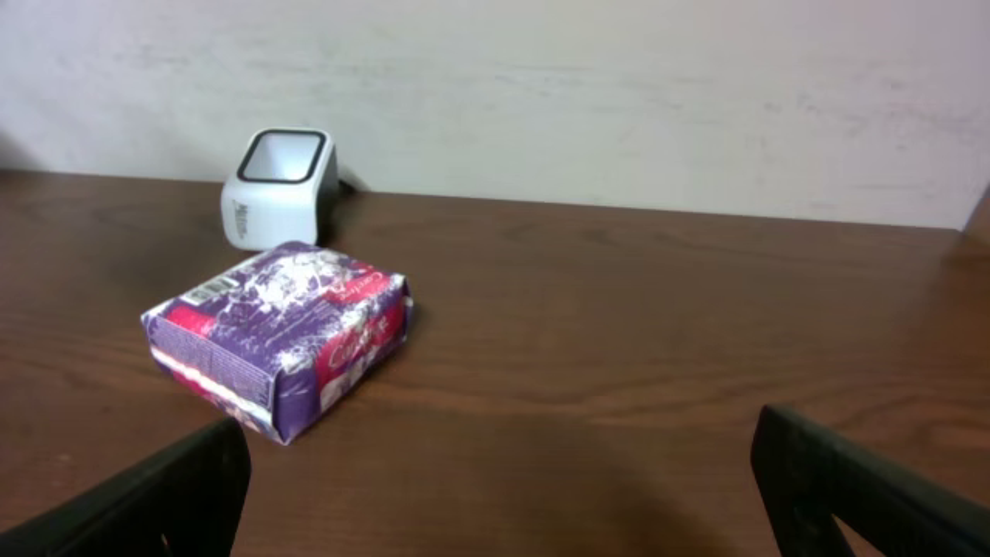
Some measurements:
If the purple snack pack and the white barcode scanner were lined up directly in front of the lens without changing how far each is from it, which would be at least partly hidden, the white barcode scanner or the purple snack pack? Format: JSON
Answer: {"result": "the white barcode scanner"}
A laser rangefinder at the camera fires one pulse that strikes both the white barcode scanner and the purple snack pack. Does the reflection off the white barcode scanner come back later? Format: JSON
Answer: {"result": "yes"}
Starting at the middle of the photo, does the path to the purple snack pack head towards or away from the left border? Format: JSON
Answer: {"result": "towards"}
